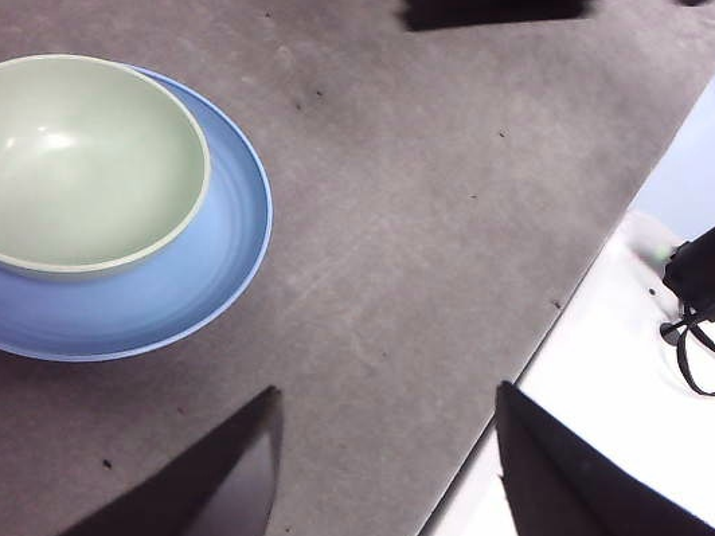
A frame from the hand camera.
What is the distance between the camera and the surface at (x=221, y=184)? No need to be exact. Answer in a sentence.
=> The surface at (x=221, y=184) sits about 0.37m away.
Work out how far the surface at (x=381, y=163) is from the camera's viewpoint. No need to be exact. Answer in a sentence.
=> I'd estimate 0.47m.
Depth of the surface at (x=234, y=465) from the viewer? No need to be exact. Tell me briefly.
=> About 0.09m.
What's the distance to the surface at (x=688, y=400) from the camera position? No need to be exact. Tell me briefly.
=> 0.46m, roughly.
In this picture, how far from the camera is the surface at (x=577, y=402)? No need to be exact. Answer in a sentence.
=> That's 0.43m.
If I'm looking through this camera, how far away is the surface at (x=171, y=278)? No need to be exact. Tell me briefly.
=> Roughly 0.33m from the viewpoint.
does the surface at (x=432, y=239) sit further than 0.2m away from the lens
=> yes
